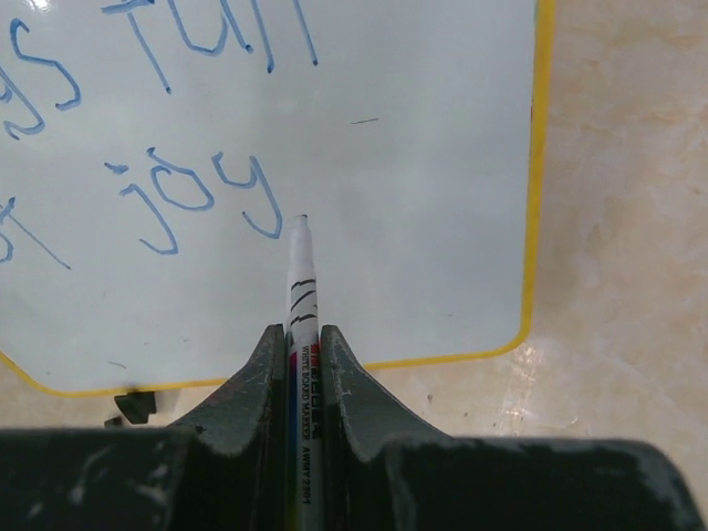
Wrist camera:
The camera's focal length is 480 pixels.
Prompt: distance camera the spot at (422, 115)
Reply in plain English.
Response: The z-distance from the camera to the spot at (422, 115) is 19.3 centimetres.

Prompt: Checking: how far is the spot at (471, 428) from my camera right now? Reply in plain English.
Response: The camera is separated from the spot at (471, 428) by 32.7 centimetres.

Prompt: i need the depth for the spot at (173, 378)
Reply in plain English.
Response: The camera is separated from the spot at (173, 378) by 32.7 centimetres.

